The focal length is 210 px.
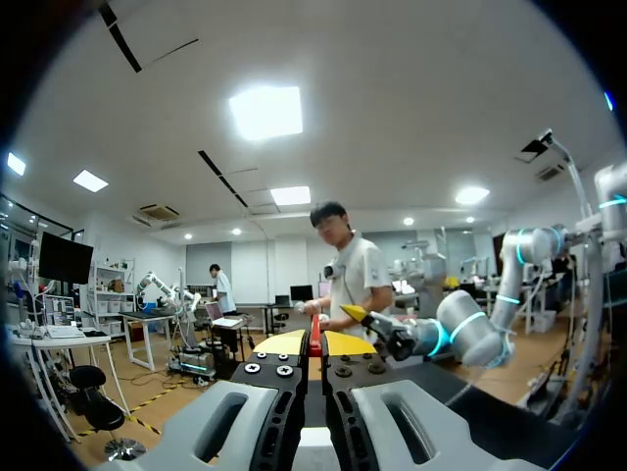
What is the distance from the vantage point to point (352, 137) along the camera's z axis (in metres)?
2.03

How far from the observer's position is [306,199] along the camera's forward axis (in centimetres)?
351.2

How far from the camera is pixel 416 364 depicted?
0.73m

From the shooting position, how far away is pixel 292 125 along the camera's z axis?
5.557 ft

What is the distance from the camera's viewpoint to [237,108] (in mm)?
1368

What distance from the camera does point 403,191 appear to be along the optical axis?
11.222ft

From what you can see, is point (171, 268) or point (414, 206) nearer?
point (414, 206)

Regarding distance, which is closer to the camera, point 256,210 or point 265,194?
point 265,194

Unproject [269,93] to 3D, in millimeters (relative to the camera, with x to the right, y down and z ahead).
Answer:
(-375, -1159, 1284)

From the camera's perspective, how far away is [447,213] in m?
4.36

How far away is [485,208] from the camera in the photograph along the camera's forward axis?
435.9cm

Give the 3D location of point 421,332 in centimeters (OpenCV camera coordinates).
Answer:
(23.9, 20.7, 40.5)

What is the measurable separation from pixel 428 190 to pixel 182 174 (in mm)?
4018

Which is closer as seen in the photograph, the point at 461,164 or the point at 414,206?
the point at 461,164

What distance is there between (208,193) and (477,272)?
21.491ft

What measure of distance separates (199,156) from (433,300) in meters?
3.30

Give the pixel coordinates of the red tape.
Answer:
(315,333)

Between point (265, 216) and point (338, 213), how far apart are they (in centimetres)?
315.7
